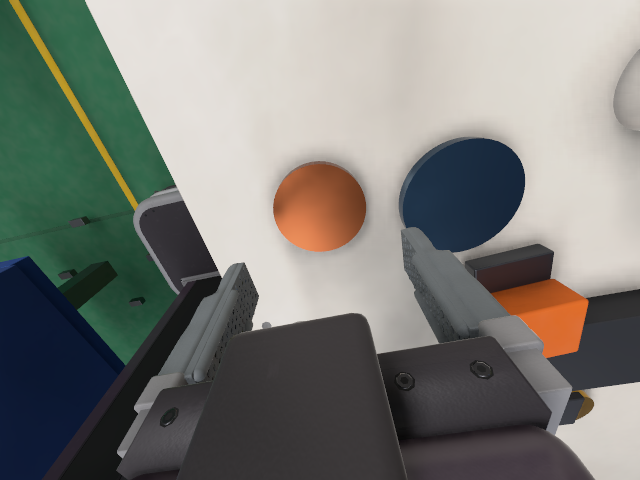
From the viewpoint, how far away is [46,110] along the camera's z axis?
0.923m

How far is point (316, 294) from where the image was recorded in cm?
26.3

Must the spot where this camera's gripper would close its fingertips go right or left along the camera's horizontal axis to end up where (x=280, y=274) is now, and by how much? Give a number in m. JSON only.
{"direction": "left", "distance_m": 0.042}

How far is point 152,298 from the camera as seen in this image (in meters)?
1.330

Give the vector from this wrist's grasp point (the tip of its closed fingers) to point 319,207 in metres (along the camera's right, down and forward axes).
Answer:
(-0.004, -0.042, 0.049)

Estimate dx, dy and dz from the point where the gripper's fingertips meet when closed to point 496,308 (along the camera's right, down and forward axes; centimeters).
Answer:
(5.5, 0.7, -7.3)

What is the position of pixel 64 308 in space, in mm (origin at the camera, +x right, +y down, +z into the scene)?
(-747, 200, 743)

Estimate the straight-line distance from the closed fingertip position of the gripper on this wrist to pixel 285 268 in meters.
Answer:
0.098

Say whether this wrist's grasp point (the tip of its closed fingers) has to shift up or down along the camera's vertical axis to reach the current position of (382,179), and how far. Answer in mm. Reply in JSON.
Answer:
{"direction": "up", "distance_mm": 65}

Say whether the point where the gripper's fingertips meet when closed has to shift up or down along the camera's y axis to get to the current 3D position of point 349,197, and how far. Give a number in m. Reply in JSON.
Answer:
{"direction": "up", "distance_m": 0.049}

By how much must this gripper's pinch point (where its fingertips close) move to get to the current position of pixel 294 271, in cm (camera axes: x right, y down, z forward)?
(-2.8, 1.5, 9.2)

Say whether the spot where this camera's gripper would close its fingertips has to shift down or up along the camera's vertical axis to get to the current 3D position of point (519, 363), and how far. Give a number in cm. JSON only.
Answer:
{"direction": "down", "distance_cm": 1.8}

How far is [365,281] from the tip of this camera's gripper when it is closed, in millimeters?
111

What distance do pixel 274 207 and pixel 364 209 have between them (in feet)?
0.240

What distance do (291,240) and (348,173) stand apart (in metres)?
0.074

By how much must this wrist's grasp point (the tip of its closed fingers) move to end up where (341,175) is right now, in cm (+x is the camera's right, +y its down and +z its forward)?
(1.3, -6.5, 3.7)

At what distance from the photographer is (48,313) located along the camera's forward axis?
0.685 m

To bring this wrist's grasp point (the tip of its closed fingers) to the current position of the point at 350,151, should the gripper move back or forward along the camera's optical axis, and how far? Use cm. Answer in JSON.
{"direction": "forward", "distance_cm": 4.1}

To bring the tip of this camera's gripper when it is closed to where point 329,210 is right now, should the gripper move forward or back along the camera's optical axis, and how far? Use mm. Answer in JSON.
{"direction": "forward", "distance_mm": 50}

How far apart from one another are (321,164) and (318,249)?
73 millimetres
